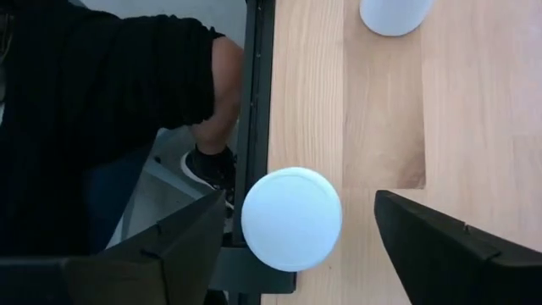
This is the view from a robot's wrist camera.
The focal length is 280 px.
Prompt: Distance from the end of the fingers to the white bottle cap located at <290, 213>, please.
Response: The gap is 1.3 cm.

